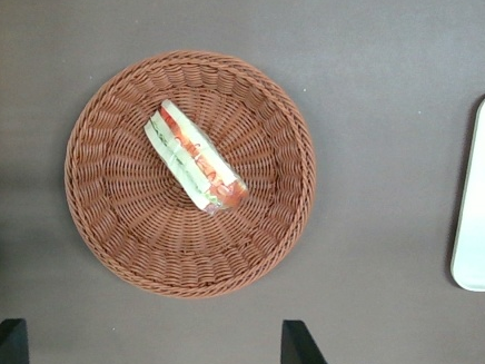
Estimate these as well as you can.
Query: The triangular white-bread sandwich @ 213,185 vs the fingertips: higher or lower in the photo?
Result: higher
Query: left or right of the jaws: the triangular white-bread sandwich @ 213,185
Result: right
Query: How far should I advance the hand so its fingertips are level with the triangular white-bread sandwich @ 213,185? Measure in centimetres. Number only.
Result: 27.4
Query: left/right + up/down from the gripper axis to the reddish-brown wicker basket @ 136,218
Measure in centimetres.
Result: 5.5 to the left / 5.3 down
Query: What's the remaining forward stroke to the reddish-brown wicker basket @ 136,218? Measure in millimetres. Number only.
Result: 393
